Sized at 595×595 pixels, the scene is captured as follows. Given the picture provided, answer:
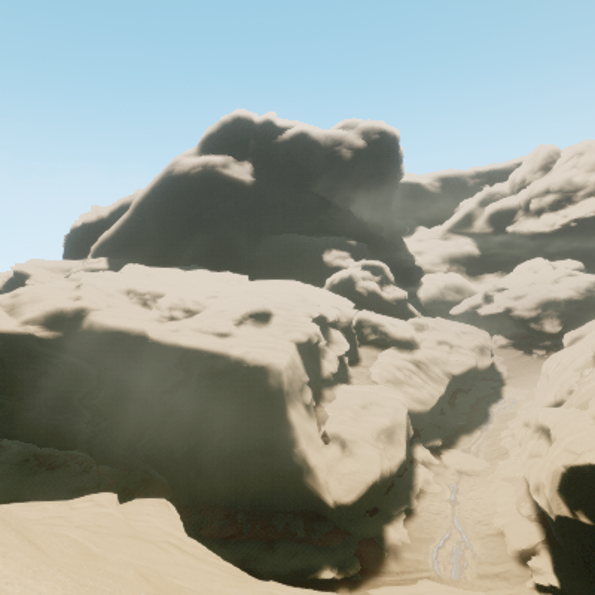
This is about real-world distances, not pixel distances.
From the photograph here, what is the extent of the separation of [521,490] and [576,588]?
21.8ft

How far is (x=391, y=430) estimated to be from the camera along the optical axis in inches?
1148

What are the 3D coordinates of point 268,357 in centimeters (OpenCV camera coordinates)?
(-184, 359, 2815)

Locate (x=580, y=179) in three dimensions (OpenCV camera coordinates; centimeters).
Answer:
(4149, -1748, 7576)

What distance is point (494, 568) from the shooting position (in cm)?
2225

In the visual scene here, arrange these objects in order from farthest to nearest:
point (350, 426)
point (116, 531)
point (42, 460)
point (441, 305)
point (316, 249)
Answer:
point (441, 305) → point (316, 249) → point (42, 460) → point (350, 426) → point (116, 531)

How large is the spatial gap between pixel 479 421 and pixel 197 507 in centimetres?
2177

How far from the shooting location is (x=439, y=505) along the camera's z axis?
26.8m

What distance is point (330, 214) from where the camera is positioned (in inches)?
2866

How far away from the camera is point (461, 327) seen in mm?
46552

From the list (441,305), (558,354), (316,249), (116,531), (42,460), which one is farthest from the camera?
(441,305)

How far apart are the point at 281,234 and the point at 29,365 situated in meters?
44.2

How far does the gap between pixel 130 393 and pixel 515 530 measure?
21.8 meters

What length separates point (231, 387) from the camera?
27.0m

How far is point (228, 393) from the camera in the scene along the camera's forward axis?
88.1 ft

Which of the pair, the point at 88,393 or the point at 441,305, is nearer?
the point at 88,393

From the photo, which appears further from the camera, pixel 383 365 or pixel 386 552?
pixel 383 365

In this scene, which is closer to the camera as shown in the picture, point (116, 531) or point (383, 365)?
point (116, 531)

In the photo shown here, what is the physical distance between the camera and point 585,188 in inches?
2921

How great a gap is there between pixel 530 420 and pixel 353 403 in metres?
9.78

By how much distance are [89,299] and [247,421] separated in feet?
47.4

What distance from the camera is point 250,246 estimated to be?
6647 centimetres

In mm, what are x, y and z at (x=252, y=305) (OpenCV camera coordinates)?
(-3374, 608, 33735)
